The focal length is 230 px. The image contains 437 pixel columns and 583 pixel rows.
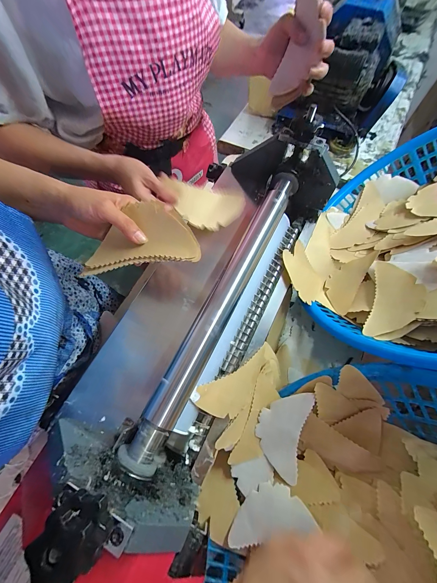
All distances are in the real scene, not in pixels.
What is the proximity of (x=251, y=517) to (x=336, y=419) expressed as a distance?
0.204 meters

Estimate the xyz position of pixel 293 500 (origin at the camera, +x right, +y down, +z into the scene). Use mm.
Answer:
(114, 318, 352)

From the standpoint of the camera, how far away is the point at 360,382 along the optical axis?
33.0 centimetres

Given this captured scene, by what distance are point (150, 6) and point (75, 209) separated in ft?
0.836

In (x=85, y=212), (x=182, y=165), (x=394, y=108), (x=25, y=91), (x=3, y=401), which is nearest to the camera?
(x=3, y=401)

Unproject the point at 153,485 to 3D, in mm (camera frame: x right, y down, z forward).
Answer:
(-69, 203, 243)

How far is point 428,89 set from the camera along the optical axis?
1101 mm

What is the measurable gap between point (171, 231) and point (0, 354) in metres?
0.199

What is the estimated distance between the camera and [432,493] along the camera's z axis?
0.902ft

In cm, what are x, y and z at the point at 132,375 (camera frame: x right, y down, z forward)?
(-15.8, 15.4, 42.4)

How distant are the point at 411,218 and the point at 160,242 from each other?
495mm

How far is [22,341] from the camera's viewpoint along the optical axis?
202 millimetres

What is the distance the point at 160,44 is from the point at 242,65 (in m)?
0.235

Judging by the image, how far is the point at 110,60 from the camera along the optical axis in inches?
11.90

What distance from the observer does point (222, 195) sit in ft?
1.313

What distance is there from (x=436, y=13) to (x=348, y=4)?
0.659 m

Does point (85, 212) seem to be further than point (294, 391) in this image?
No

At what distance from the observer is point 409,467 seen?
306 millimetres

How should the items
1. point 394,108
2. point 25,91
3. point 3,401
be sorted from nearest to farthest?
1. point 3,401
2. point 25,91
3. point 394,108

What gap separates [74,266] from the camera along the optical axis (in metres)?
0.473

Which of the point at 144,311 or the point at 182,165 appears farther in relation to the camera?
the point at 182,165

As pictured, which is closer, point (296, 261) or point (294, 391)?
point (294, 391)

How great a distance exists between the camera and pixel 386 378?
0.306m
